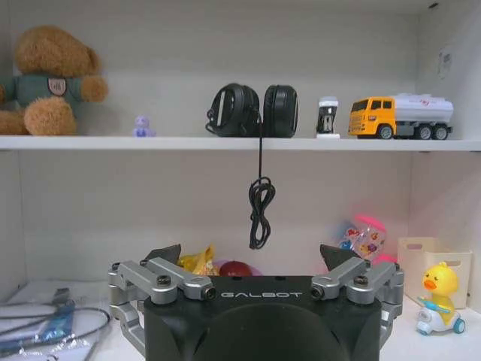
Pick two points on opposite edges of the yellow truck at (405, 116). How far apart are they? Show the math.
Physical span ~ 20.1 cm
Opposite edges: (350, 116), (451, 117)
Span in pixels = sqrt((451 - 350)**2 + (117 - 116)**2) = 101 px
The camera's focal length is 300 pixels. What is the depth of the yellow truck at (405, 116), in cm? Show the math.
Distance from the camera = focal length * physical span / span in pixels = 300 * 20.1 / 101 = 59.7 cm
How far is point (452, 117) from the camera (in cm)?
64.0
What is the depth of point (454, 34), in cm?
63.5
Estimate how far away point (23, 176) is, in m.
0.660
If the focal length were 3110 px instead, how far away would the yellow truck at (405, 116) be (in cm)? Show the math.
Distance from the camera = focal length * physical span / span in pixels = 3110 * 20.1 / 101 = 618.9 cm
